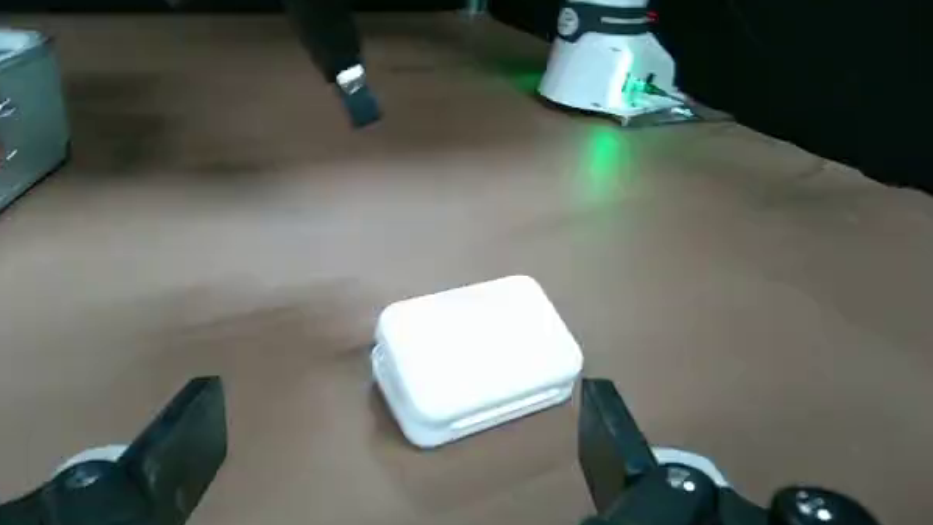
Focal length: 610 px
Please report the distance between the lens and the box near (477, 357). Measure in centimeters. Reply in plain English.
Answer: About 32.7 centimeters from the camera.
Is the box near (477, 357) on the gripper's right or left side? Reply in plain English.
Answer: Easy: right.
